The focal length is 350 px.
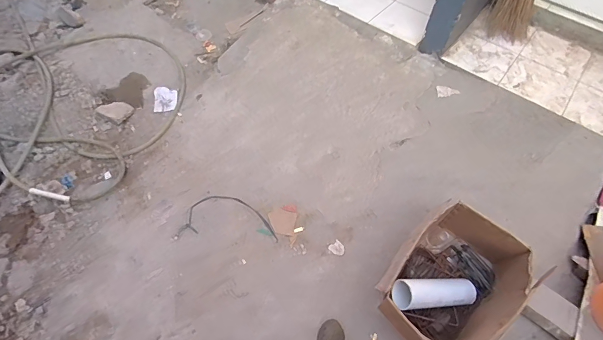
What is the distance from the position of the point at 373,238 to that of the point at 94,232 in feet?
3.952

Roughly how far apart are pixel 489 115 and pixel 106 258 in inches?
71.59

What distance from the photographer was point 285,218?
1561 mm

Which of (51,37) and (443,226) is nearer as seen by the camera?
(443,226)

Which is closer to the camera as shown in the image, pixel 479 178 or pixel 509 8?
pixel 479 178

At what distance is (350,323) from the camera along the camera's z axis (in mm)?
1334

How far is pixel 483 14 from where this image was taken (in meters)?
1.913

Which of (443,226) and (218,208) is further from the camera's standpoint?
(218,208)

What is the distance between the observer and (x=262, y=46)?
1.944 m

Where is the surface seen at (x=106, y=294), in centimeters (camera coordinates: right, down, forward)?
(-74.9, 47.6, 140.2)

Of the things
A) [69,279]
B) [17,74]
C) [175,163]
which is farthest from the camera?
[17,74]

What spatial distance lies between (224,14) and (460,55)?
1493mm

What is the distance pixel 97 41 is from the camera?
81.84 inches

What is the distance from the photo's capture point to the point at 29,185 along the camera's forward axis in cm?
164.0

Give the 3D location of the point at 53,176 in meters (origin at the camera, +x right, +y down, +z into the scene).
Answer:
(-1.153, 0.025, 1.679)

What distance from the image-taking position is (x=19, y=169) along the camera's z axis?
1.672 meters

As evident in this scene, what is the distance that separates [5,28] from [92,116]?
2.763 feet

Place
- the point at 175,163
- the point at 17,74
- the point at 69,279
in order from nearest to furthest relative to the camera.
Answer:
the point at 69,279
the point at 175,163
the point at 17,74

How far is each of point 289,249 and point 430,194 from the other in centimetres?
66.6

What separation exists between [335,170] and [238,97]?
0.670 m

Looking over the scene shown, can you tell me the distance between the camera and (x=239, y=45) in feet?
6.491

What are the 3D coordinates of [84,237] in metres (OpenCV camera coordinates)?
(-0.916, 0.280, 1.531)

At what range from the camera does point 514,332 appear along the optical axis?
1282mm
